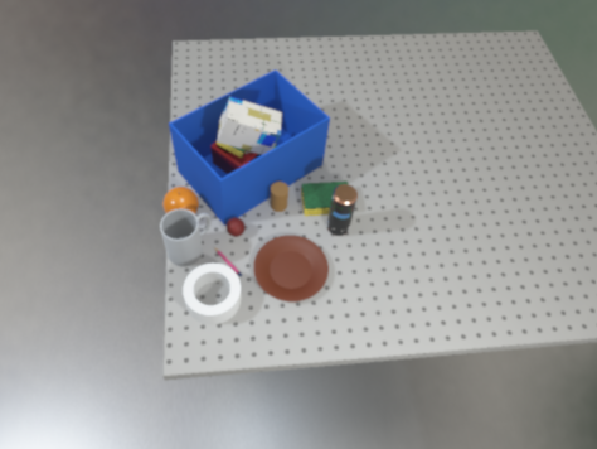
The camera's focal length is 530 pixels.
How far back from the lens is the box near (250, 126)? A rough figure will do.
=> 4 feet.
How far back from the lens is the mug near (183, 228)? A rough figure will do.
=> 4 feet.
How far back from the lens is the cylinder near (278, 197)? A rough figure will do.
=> 4 feet.
